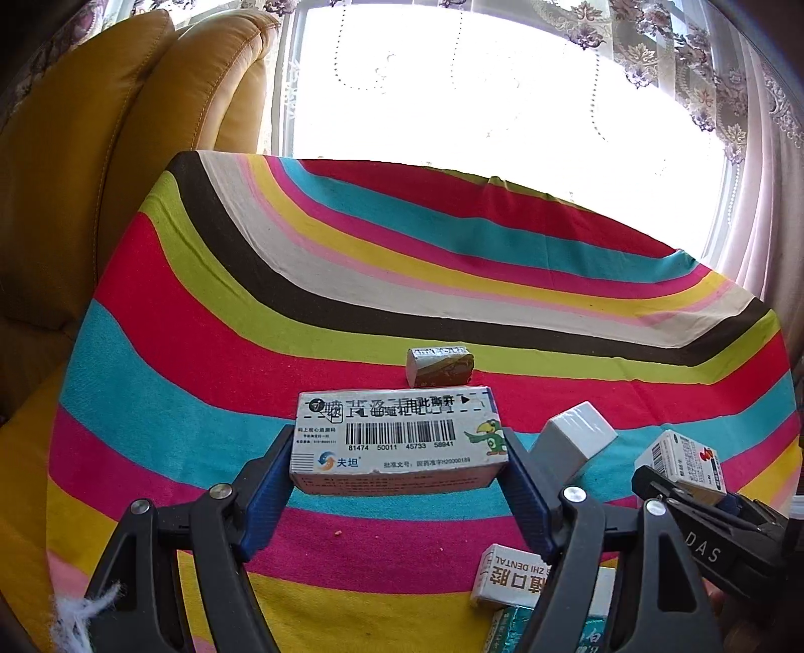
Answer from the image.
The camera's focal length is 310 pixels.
1. How much jaw opening does the barcode medicine box require?
3.8 cm
2. Please report the distance between the lens and the barcode medicine box.
9.9 cm
